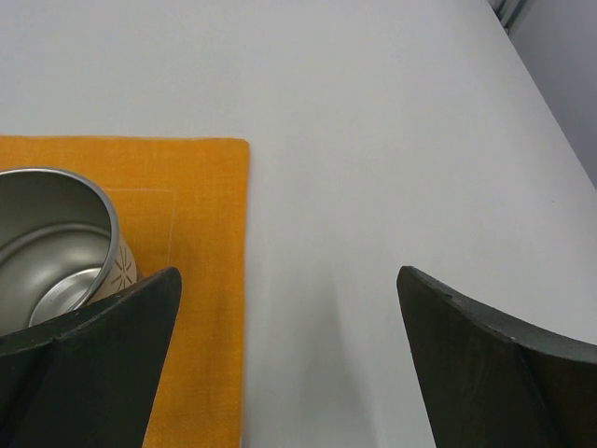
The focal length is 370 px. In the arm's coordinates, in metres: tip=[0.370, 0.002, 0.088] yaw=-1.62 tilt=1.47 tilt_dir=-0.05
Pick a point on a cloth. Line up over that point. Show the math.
Cloth: pixel (177, 190)
Where the gripper would land: (279, 334)
Offset right in the image ≈ -0.074 m
Offset up in the image ≈ 0.095 m
Image right, in the arm's axes = (cos(yaw), sin(yaw)) = (cos(-1.62), sin(-1.62)) = (-0.049, -0.999)
Image up, in the arm's axes = (-sin(yaw), cos(yaw)) = (0.999, -0.049)
Move = offset right × image right + offset up × image up = -0.074 × (-0.049, -0.999) + 0.095 × (0.999, -0.049) = (0.099, 0.069) m
Goal = tip + move = (0.370, 0.002) + (0.099, 0.069) = (0.469, 0.071) m
Distance to move = √(0.099² + 0.069²) = 0.121 m
Lined up before the move (within 0.02 m)? 0.121 ≥ 0.02, so no
